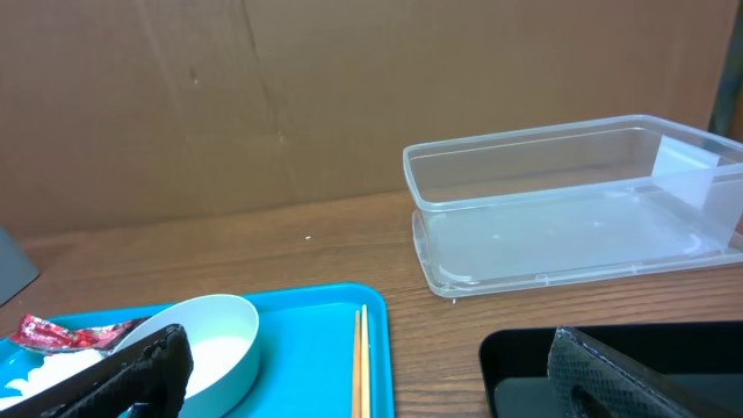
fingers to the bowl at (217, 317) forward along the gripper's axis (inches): 8.2
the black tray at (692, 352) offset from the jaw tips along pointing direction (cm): 12.1
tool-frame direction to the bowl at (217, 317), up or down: down
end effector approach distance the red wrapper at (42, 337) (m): 0.207
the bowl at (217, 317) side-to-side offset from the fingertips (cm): left by 14.4
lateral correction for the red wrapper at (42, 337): left
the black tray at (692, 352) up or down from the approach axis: down
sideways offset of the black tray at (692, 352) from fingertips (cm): right by 22.1
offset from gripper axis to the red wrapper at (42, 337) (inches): left by 12.7, down by 7.8
